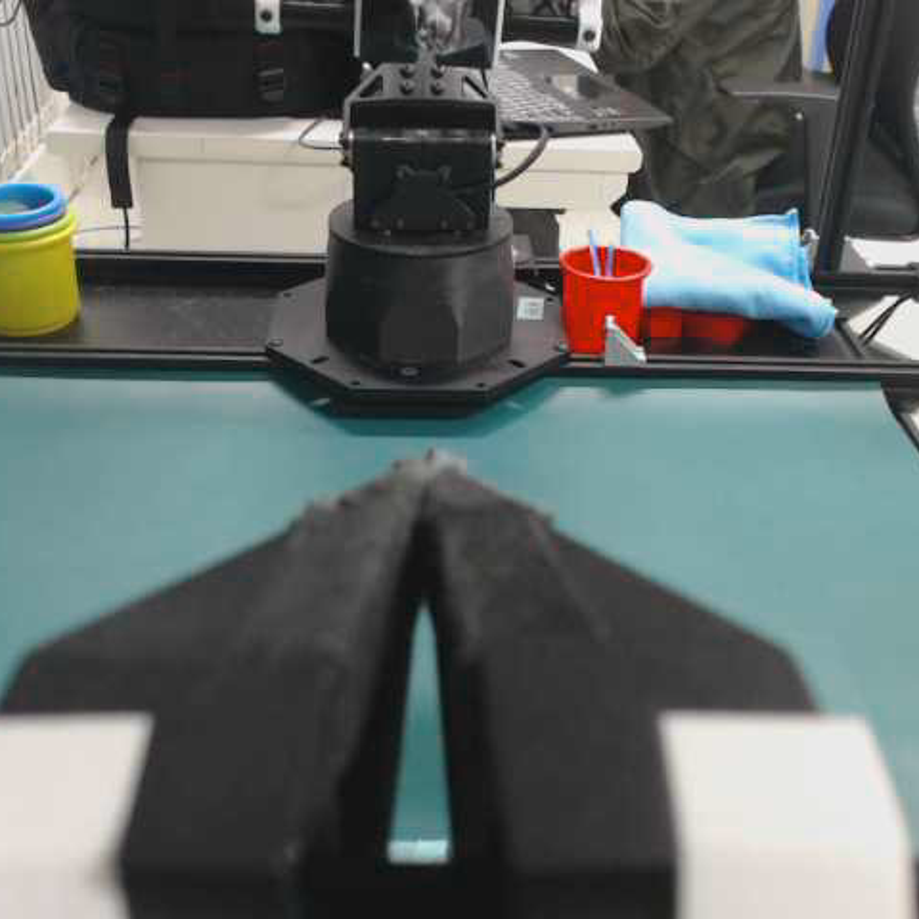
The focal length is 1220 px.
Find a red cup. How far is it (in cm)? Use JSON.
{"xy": [604, 299], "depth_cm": 73.3}
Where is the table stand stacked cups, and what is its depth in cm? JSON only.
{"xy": [16, 253], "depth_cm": 73.0}
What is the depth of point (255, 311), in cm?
80.1
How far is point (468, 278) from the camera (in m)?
0.658
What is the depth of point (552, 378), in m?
0.735
